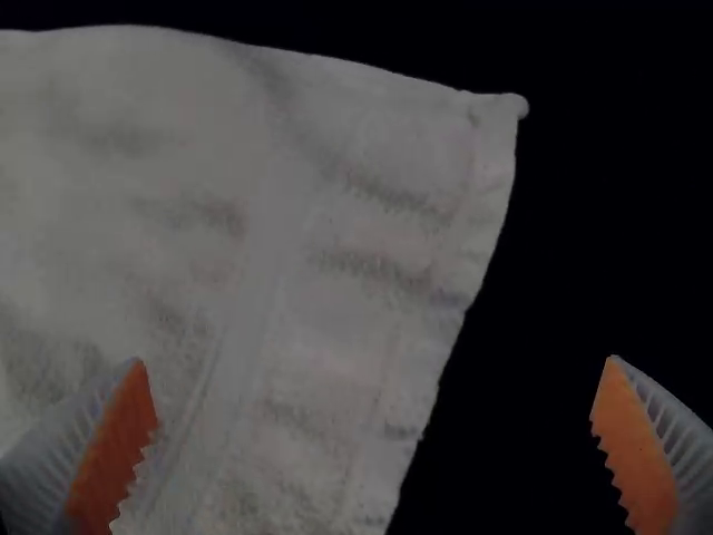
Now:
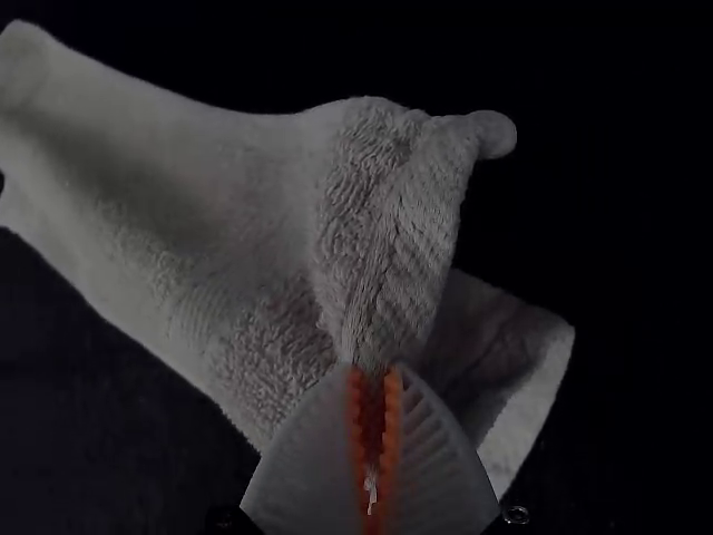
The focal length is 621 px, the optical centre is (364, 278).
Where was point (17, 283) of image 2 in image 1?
out of view
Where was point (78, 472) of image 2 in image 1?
out of view
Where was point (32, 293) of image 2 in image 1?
out of view
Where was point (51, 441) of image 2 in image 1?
out of view
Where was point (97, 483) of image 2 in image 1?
out of view
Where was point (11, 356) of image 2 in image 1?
out of view
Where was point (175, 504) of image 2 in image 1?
out of view
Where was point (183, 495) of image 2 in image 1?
out of view
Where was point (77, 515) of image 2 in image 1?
out of view
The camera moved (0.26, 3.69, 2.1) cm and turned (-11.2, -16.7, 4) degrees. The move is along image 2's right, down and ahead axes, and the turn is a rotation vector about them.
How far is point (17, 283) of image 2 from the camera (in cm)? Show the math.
Match in image 1: out of view, so can't triangulate
Estimated depth ≈ 39.2 cm
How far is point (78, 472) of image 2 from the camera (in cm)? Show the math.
Match in image 1: out of view, so can't triangulate
Estimated depth ≈ 32.9 cm
